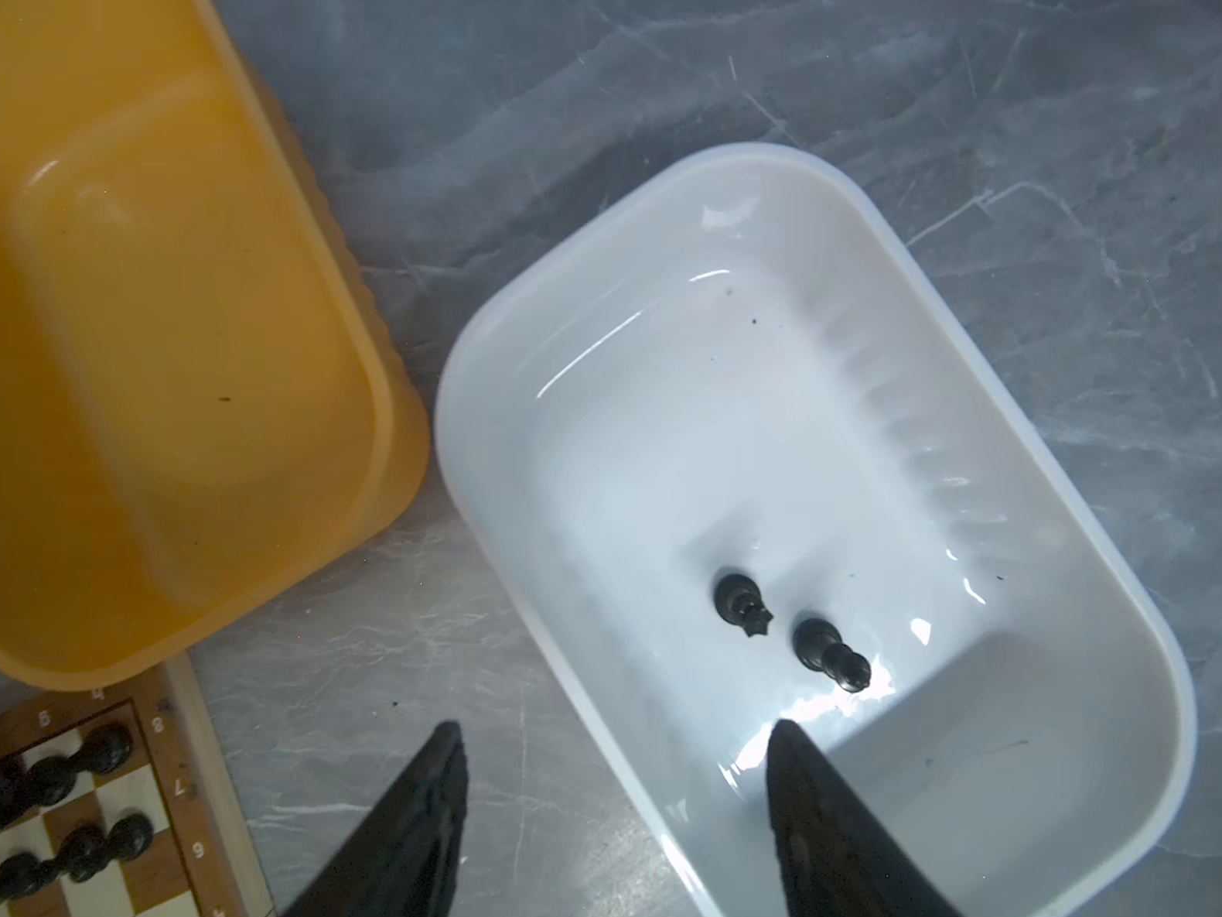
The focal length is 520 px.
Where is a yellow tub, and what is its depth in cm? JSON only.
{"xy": [159, 414], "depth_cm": 24.0}
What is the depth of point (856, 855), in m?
0.064
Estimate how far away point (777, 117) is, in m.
0.240
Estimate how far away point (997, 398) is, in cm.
16.3
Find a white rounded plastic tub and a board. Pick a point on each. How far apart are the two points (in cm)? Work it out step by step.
White rounded plastic tub: pixel (721, 395), depth ≈ 23.0 cm
Board: pixel (196, 884), depth ≈ 21.4 cm
Difference in the image plane ≈ 29.1 cm
Depth difference = 23.0 − 21.4 = 1.6 cm
Distance = √(difference in the image plane² + depth difference²) = √(29.1² + 1.6²) = 29.1 cm
